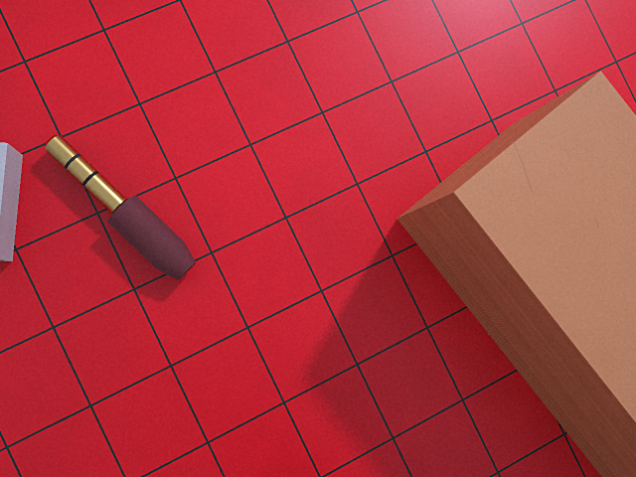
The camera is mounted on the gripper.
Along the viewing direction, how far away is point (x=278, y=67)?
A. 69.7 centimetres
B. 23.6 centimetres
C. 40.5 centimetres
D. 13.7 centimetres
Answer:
B
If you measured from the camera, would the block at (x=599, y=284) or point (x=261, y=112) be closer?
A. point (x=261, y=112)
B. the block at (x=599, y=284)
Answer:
B
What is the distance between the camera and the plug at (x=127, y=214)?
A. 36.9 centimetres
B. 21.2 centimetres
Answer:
B
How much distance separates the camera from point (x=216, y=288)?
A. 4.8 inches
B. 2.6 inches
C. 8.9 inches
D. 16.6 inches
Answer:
C
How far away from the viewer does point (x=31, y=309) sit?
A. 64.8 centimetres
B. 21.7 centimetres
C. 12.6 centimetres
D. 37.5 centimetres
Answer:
B
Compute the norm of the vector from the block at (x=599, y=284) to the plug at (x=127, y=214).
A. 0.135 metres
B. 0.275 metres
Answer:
A
